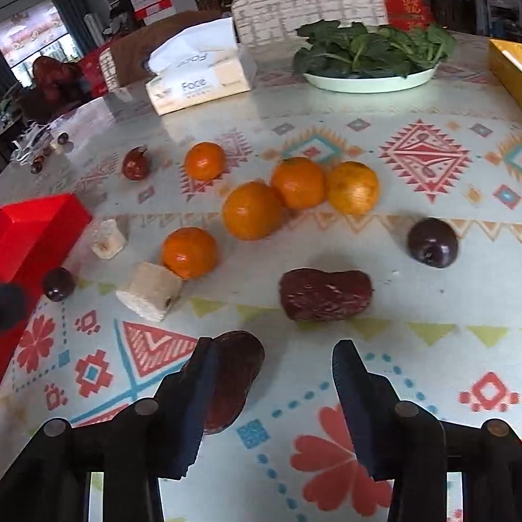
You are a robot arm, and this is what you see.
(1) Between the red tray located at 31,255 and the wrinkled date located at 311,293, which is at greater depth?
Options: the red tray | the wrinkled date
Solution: the red tray
